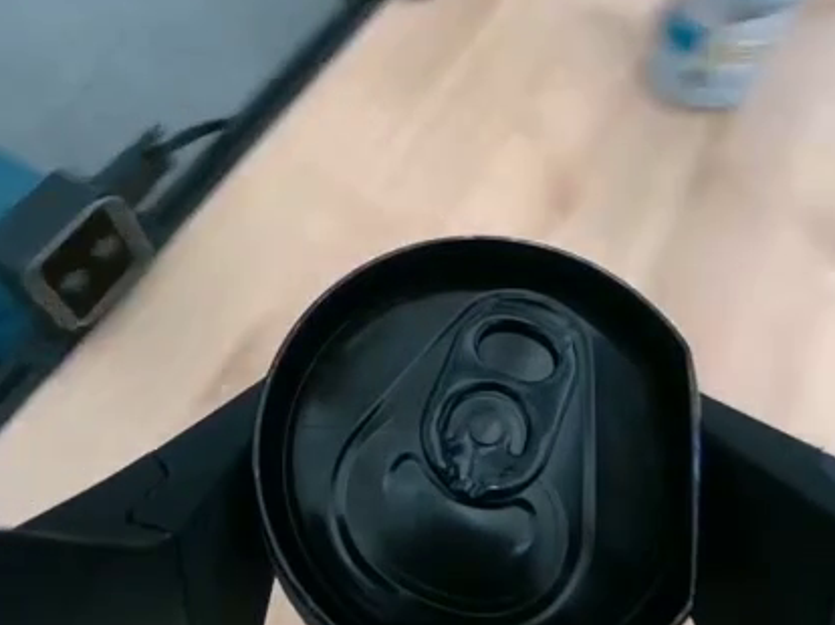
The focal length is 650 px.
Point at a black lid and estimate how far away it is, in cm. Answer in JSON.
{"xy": [476, 440], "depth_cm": 7.7}
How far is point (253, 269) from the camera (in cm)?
28.5
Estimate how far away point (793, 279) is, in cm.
29.7
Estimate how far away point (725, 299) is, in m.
0.290
